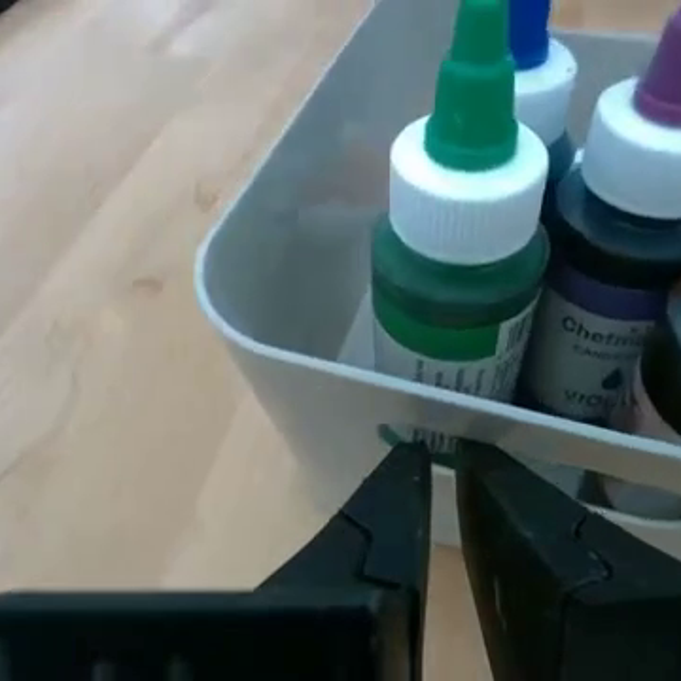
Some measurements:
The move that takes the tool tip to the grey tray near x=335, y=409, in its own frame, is 18 millimeters to the left, 8 millimeters up and 1 millimeter forward.
